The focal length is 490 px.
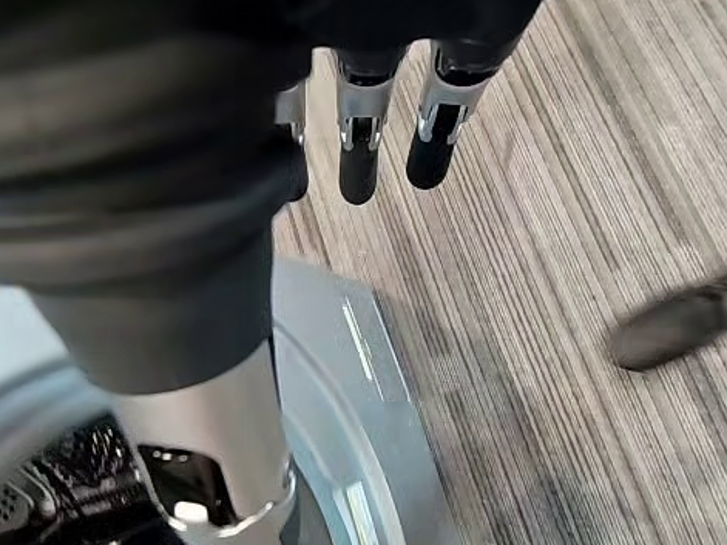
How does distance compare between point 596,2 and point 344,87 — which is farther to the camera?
point 596,2

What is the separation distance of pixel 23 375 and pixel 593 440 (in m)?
0.566

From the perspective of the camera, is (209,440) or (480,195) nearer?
(209,440)

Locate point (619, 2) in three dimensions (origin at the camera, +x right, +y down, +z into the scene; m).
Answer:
(0.299, -0.315, 0.646)

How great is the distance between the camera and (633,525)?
20.99 inches

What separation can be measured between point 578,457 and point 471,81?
1.747 feet

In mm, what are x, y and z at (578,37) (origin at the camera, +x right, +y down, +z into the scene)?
(257, -281, 656)

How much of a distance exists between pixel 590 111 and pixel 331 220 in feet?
1.148

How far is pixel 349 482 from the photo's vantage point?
41.5cm

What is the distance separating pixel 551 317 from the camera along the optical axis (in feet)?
1.978

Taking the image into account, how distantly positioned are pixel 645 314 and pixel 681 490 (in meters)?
0.188

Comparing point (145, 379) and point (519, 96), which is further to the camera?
point (519, 96)

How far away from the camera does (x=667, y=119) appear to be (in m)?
0.603

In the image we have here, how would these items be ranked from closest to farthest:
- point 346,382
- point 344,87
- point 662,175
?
point 344,87 → point 346,382 → point 662,175

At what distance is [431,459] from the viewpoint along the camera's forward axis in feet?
2.014

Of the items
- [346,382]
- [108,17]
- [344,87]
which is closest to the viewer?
[108,17]

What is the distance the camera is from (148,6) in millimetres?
48

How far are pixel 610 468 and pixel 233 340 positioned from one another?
59.9 centimetres

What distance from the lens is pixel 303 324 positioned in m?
0.452

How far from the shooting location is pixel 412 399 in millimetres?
641

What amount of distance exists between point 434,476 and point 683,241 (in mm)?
382

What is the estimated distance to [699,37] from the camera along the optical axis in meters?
0.608

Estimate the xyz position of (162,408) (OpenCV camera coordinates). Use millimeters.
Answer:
(-32, 21, 72)
